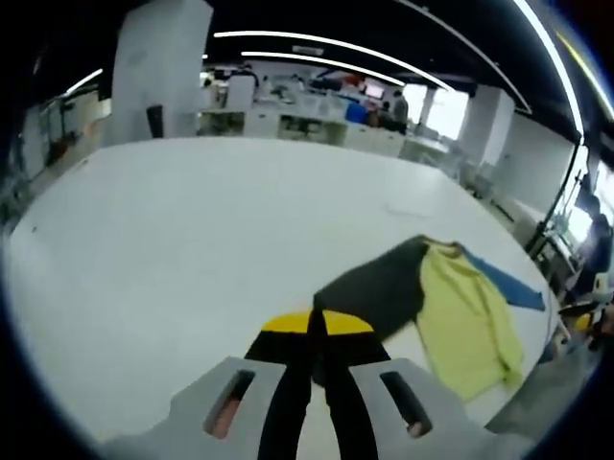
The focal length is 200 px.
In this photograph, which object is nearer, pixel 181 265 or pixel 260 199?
pixel 181 265

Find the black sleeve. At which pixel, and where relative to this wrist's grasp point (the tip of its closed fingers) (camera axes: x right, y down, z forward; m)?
(379,293), offset (0.106, 0.061, 0.182)

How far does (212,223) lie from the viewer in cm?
37.5

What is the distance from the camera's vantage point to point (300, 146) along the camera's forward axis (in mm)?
898

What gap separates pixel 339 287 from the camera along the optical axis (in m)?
0.307

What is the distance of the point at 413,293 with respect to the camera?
0.312 meters

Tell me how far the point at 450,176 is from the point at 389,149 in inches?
34.23

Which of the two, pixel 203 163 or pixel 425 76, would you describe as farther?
pixel 425 76

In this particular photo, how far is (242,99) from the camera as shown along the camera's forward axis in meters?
1.832

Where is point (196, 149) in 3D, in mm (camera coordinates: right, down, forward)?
(-503, -317, 709)

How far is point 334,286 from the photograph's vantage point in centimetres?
30.9

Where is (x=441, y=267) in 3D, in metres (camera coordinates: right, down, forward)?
(0.273, 0.092, 0.373)

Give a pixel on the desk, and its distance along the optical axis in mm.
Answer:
(173, 230), 335 mm

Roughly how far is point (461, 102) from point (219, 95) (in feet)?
17.867

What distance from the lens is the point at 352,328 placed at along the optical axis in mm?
88

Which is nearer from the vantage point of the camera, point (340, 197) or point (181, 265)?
point (181, 265)

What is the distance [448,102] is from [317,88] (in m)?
3.845

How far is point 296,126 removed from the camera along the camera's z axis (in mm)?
3982

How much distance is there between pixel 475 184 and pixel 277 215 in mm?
3748
